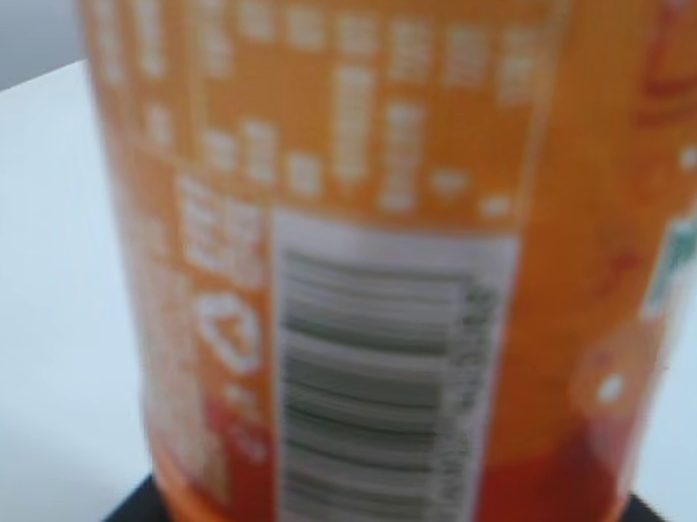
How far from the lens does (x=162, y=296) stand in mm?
65

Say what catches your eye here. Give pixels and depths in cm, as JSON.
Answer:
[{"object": "bottle", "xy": [406, 280], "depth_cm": 5.1}]

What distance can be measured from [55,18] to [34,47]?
0.080 ft

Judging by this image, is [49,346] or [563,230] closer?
[563,230]

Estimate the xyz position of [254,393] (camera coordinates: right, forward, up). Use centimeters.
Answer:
(-0.7, 6.1, -1.0)

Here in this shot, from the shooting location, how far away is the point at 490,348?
54 mm

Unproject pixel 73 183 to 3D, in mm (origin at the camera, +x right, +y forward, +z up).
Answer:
(-123, 360, 35)

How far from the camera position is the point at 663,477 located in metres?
0.23

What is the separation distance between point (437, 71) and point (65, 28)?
0.56 m

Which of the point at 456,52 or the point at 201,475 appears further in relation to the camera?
the point at 201,475

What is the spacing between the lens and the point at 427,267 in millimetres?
50

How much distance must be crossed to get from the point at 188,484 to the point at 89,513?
0.16 meters

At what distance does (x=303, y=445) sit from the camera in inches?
2.39

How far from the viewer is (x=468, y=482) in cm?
6.1

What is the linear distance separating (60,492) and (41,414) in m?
0.03

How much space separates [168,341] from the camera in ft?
0.22

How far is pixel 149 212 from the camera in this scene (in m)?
0.06

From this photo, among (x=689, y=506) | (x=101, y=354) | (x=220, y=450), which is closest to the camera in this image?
(x=220, y=450)
